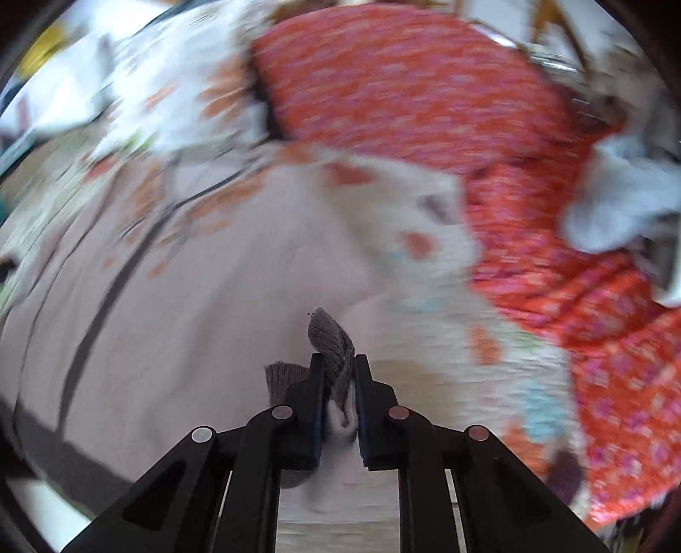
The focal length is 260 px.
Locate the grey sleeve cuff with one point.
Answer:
(334, 345)

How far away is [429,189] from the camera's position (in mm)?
456

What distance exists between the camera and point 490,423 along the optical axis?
21.3cm

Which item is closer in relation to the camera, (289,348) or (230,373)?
(230,373)

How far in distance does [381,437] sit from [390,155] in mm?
588

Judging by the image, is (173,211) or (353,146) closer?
(173,211)

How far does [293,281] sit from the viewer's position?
0.282 meters

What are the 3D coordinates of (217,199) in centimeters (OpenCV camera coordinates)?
(-16.6, -13.0, 32.3)

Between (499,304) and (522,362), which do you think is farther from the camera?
(499,304)

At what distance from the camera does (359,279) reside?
1.005 ft

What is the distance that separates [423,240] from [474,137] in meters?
0.330

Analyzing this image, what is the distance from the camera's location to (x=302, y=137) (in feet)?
1.694

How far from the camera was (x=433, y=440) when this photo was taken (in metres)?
0.060

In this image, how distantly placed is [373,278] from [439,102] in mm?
423

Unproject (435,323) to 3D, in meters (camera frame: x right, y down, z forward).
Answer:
(0.116, 0.037, 0.289)

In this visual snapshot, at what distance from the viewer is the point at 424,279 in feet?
1.073

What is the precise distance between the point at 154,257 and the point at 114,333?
102mm

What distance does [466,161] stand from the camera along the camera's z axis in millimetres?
500
